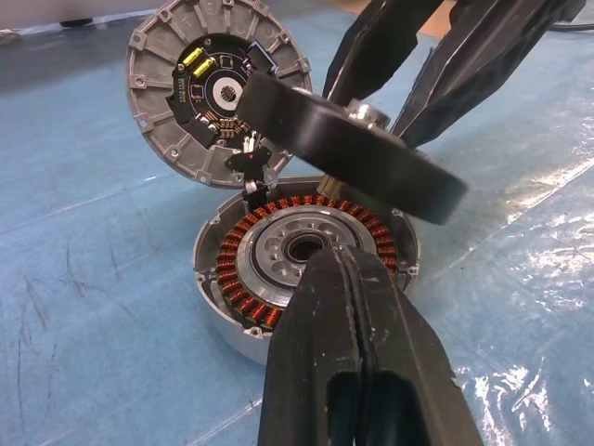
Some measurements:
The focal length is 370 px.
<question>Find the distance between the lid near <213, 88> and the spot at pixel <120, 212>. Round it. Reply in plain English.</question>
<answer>It's about 4 inches.</answer>
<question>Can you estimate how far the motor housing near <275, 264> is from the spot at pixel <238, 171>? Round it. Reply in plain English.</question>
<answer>Roughly 2 inches in a straight line.</answer>
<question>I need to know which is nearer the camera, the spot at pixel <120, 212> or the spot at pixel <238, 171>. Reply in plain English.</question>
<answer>The closer one is the spot at pixel <238, 171>.</answer>
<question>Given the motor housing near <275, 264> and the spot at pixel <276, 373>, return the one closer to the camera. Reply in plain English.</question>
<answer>The spot at pixel <276, 373> is closer to the camera.</answer>
